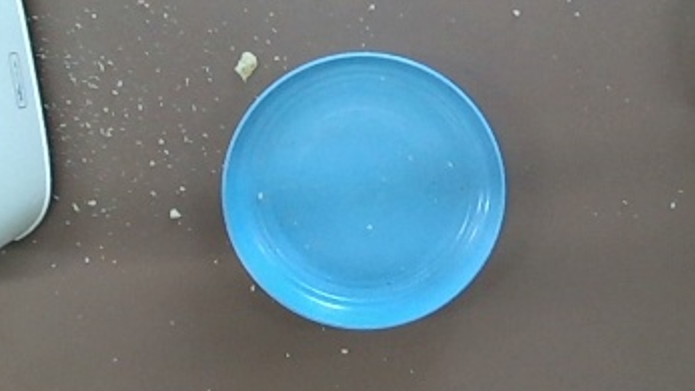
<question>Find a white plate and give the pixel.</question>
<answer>No white plate in view</answer>
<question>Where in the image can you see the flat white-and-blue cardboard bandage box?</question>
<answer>Not found</answer>
